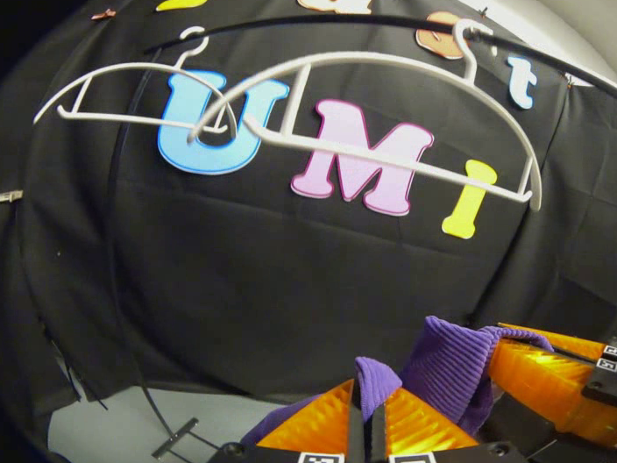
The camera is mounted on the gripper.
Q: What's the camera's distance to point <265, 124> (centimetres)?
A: The depth is 65.7 cm.
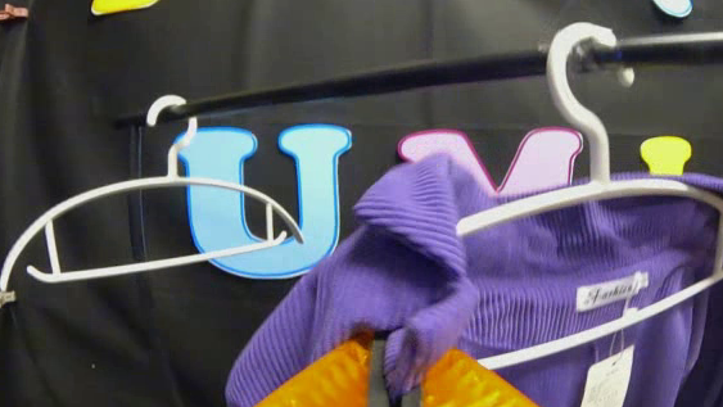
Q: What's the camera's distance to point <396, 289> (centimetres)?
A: The depth is 14.3 cm.
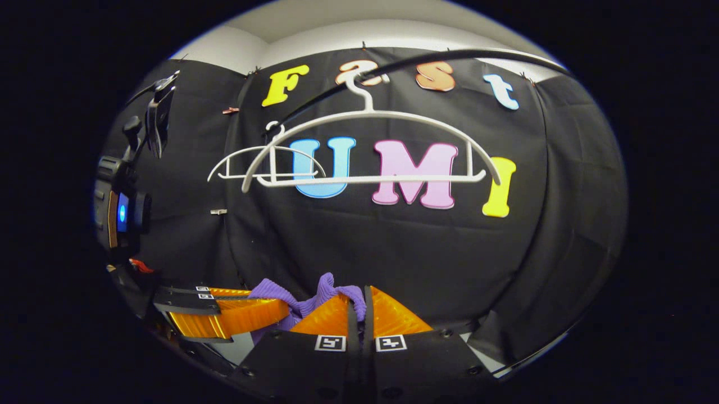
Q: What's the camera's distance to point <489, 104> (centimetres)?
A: The depth is 56.4 cm.
